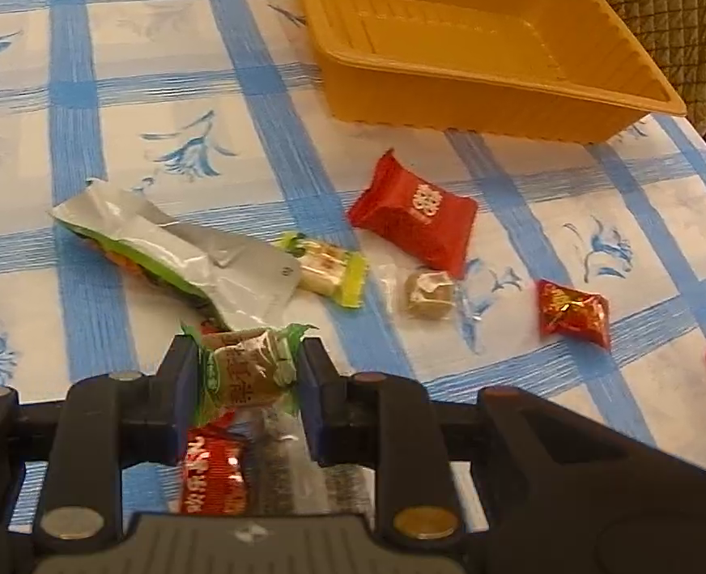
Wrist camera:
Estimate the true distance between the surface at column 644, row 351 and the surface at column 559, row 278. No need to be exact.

69 millimetres

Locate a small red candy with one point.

column 574, row 312

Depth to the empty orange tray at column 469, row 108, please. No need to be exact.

357 millimetres

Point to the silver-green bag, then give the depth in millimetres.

column 177, row 257, 250 millimetres

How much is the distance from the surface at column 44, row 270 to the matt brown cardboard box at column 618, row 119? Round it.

not visible

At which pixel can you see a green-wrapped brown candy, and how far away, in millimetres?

column 245, row 376, 146 millimetres

